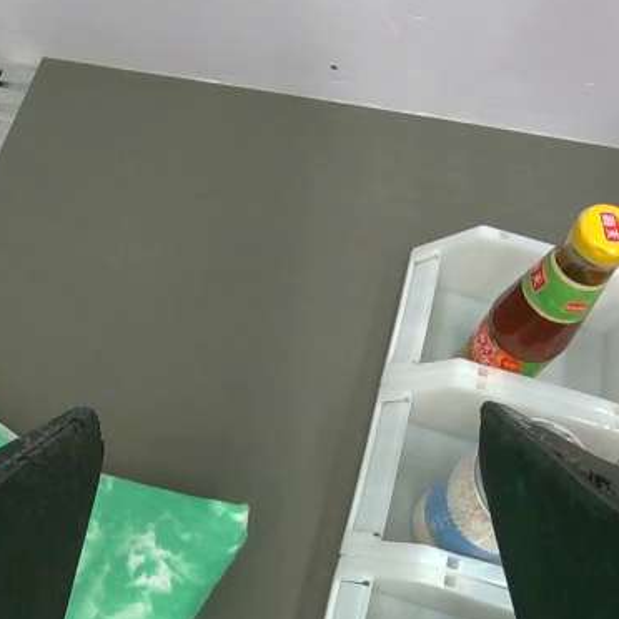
**Question:** Under 13 centimeters from my fingertips to the green-white cloth at (x=142, y=553)? (Y/N)
**Answer:** N.

